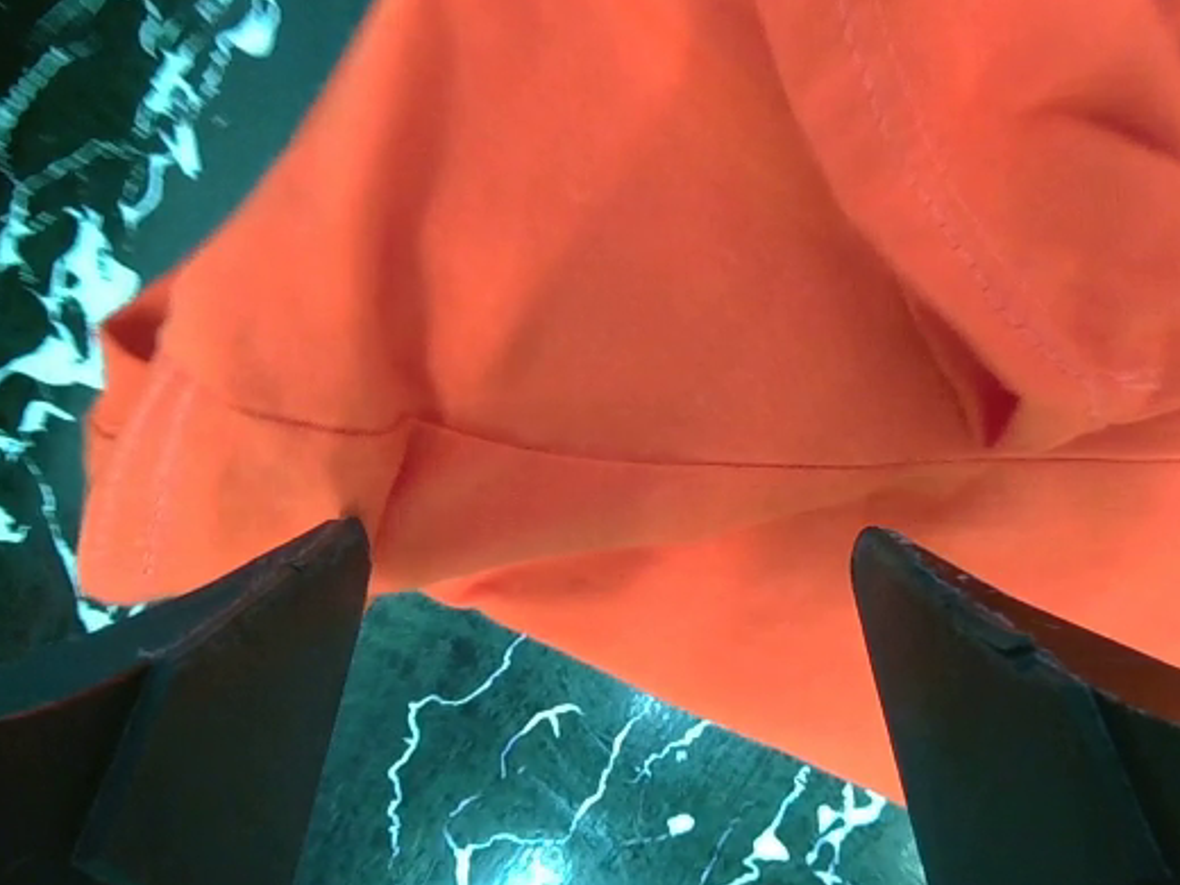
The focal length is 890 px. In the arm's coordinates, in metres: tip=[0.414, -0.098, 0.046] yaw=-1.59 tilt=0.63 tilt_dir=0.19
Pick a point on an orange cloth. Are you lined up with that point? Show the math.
Orange cloth: at (711, 230)
Spot straight below the gripper: (613, 541)
Offset right in the image ≈ 0.014 m
Offset up in the image ≈ 0.052 m
Image right, in the arm's axes = (cos(yaw), sin(yaw)) = (cos(-1.59), sin(-1.59)) = (-0.019, -1.000)
Image up, in the arm's axes = (-sin(yaw), cos(yaw)) = (1.000, -0.019)
Move = offset right × image right + offset up × image up = 0.014 × (-0.019, -1.000) + 0.052 × (1.000, -0.019) = (0.052, -0.015) m
Goal = tip + move = (0.414, -0.098) + (0.052, -0.015) = (0.466, -0.113) m
Length of the move = √(0.052² + (-0.015)²) = 0.054 m
Lined up (within 0.02 m)? 0.054 ≥ 0.02, so no
